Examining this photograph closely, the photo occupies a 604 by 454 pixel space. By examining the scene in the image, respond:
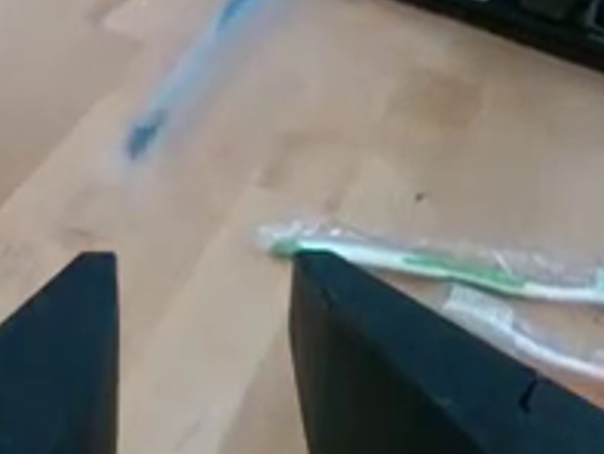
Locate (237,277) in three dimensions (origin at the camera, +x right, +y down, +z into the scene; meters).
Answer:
(-0.031, 0.023, 0.465)

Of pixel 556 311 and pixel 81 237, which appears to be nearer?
pixel 81 237

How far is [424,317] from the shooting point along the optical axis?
0.305ft

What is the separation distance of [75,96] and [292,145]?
0.12 m

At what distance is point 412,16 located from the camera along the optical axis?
67.1 cm

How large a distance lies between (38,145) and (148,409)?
16.3cm

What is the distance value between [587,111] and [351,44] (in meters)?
0.14

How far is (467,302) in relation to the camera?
1.598 feet

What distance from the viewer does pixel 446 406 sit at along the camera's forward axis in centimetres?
7.4

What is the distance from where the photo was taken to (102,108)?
52.6 centimetres

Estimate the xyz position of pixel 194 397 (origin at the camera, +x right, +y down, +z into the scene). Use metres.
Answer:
(-0.045, 0.068, 0.411)

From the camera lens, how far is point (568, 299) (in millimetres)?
507

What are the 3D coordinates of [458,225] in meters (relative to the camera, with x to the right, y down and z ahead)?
(0.076, -0.002, 0.529)

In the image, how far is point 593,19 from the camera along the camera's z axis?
2.227ft

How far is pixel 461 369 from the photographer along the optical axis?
8.2cm

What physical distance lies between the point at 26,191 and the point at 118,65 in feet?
0.39

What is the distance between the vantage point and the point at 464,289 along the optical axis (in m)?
0.49

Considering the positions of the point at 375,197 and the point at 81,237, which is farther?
the point at 375,197

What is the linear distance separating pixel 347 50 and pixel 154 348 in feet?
0.89

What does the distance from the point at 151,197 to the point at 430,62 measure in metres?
0.23
